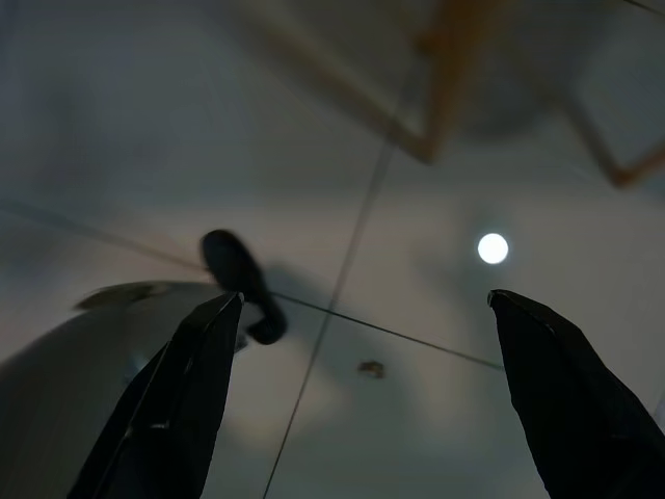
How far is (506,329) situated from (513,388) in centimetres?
1.4

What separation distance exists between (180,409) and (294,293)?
57.6 centimetres

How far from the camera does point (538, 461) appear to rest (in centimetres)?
9.0

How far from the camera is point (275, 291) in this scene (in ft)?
2.109

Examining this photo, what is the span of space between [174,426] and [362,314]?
1.914 ft

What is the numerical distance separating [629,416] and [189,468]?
7.5 cm

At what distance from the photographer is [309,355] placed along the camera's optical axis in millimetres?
644

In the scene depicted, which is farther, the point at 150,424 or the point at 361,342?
the point at 361,342

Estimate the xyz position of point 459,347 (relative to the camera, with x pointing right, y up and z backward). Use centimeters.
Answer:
(19.6, -16.1, -64.0)

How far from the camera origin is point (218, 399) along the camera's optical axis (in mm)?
94

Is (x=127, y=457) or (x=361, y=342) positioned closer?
(x=127, y=457)

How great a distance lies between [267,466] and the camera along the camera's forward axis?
64.2 cm

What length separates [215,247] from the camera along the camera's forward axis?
0.626 metres

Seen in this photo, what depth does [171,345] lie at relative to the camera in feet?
0.276

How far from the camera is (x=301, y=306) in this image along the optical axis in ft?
2.110

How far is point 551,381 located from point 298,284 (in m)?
0.573

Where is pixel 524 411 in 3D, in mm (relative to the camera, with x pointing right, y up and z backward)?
(44, -39, -96)

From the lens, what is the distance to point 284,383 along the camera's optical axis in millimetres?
652

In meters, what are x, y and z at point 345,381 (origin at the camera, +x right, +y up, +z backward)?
(0.022, -0.212, -0.643)

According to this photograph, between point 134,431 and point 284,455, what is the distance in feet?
2.109
